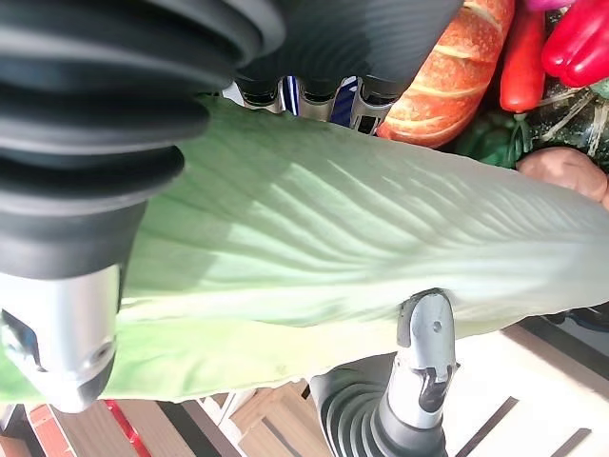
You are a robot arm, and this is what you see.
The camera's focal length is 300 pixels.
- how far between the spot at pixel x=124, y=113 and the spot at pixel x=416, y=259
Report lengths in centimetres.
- 9.5cm
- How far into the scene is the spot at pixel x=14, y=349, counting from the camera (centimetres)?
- 7.1cm
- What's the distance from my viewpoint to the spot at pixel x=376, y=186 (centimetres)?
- 10.6cm
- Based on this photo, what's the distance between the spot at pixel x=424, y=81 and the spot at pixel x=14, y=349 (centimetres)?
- 37.9cm
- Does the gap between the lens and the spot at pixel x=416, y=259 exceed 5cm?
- yep
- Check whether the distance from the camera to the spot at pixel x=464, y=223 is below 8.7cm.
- nope
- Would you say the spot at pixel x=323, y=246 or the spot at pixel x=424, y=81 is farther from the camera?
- the spot at pixel x=424, y=81
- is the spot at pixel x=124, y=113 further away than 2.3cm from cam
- yep
